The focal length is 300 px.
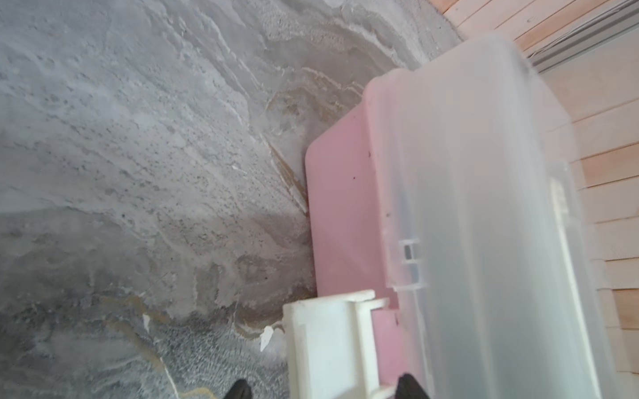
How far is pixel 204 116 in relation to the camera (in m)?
0.18

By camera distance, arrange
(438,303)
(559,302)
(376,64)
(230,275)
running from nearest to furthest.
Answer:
(559,302)
(438,303)
(230,275)
(376,64)

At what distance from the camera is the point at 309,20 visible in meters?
0.26

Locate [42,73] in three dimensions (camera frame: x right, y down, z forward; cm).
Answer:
(-11.9, -5.0, 13.4)

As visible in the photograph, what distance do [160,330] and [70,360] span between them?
0.03 metres

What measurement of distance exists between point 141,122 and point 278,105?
3.51 inches

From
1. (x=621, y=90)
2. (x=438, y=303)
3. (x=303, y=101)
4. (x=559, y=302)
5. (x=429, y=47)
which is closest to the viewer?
(x=559, y=302)

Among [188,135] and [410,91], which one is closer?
[410,91]

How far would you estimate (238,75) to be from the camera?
19.9 centimetres

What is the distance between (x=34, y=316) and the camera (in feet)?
0.36

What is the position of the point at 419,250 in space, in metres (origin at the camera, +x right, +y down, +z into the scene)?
(0.046, 0.022, 0.135)

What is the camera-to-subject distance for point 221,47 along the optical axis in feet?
0.64

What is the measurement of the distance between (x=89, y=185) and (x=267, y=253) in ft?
0.30

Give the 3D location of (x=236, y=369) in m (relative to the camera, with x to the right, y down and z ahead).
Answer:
(-0.044, 0.084, 0.152)

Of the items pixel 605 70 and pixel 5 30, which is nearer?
pixel 5 30

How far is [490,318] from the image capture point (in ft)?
0.37

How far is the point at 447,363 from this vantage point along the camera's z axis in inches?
4.76

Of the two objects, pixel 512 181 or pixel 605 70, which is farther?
pixel 605 70

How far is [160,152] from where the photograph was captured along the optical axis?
0.16 meters

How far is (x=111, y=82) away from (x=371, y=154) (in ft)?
0.43

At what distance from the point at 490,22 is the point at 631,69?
0.28 m

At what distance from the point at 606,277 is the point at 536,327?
65.6 centimetres

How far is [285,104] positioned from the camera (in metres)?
0.22
